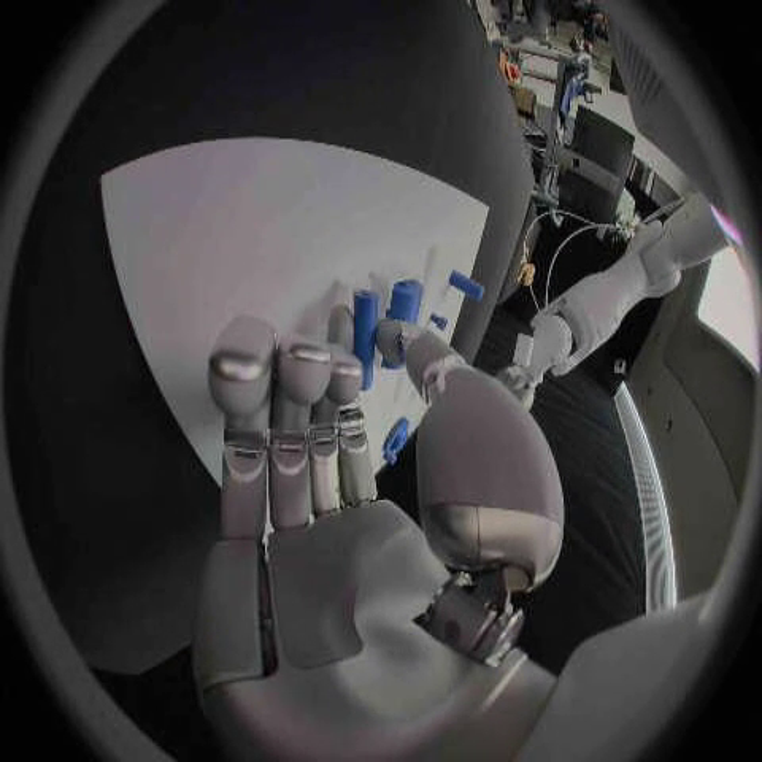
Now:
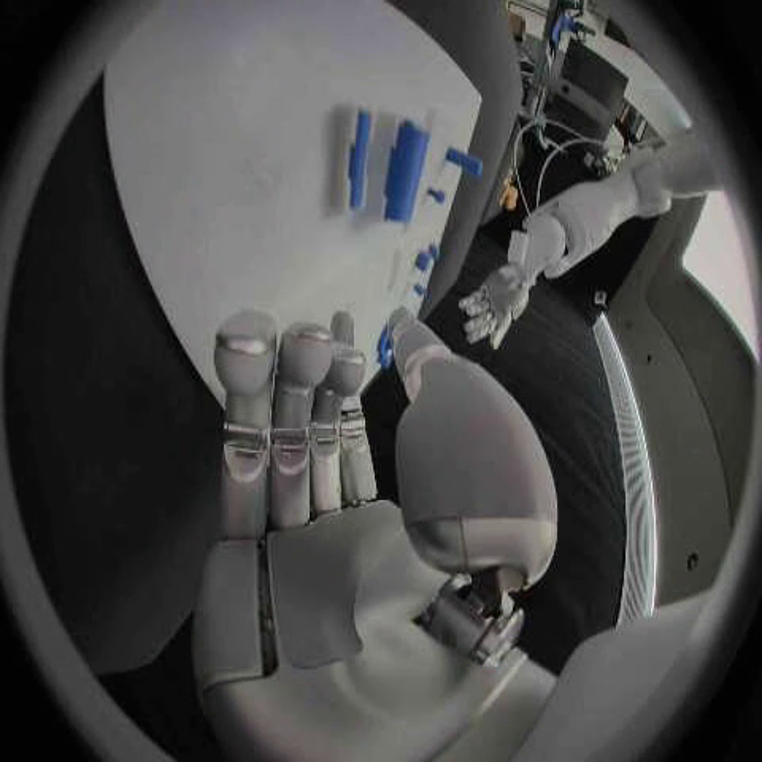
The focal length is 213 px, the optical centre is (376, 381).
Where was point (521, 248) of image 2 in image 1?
[526, 351]
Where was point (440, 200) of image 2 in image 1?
[442, 328]
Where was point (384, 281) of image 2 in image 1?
[388, 400]
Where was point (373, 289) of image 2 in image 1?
[376, 409]
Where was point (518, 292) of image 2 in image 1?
[525, 391]
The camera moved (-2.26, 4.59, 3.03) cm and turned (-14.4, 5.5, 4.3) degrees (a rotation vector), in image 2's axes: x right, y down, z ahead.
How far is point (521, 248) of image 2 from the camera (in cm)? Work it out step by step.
In image 1: (526, 351)
Lens distortion: too large to triangulate
Estimated depth ≈ 31.0 cm
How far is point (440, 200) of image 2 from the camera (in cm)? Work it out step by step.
In image 1: (442, 328)
Lens distortion: too large to triangulate
Estimated depth ≈ 20.2 cm
